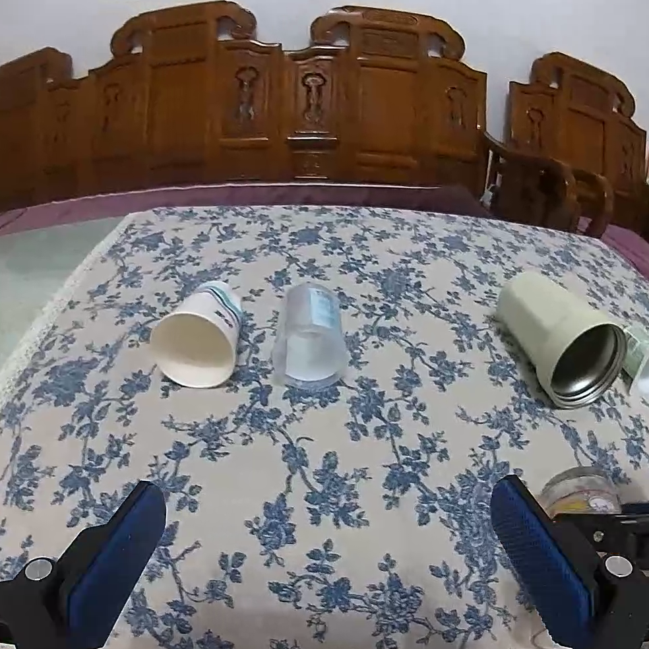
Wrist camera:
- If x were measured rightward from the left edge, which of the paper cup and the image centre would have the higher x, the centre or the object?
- The centre.
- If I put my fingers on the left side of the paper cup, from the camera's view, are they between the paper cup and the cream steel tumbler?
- No.
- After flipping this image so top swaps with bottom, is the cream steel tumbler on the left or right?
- Right.
